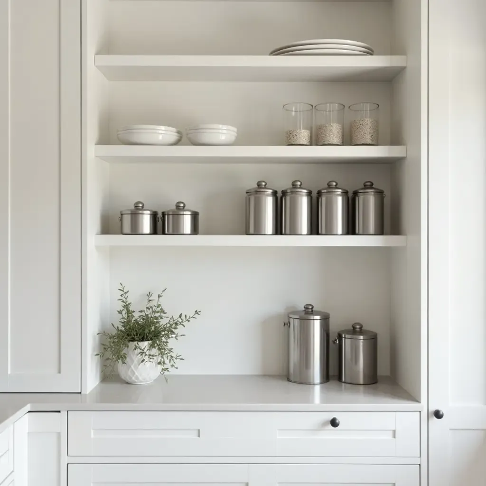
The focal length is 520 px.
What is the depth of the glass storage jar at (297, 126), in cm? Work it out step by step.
Edge pixels: (297, 102), (297, 145)
Actual size: about 18.1 cm
Size in pixels = 145 - 102 = 43 px
Depth = focal length * actual size / size in pixels = 520 * 18.1 / 43 = 218.9 cm
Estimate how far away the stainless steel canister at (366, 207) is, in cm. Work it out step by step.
Edge pixels: (368, 180), (368, 235)
Actual size: about 22.4 cm
Size in pixels = 235 - 180 = 55 px
Depth = focal length * actual size / size in pixels = 520 * 22.4 / 55 = 211.8 cm
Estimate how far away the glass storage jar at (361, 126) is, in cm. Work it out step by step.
Edge pixels: (363, 102), (363, 145)
Actual size: about 17.8 cm
Size in pixels = 145 - 102 = 43 px
Depth = focal length * actual size / size in pixels = 520 * 17.8 / 43 = 215.3 cm
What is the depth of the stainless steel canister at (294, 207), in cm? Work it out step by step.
Edge pixels: (296, 180), (296, 235)
Actual size: about 22.7 cm
Size in pixels = 235 - 180 = 55 px
Depth = focal length * actual size / size in pixels = 520 * 22.7 / 55 = 214.6 cm
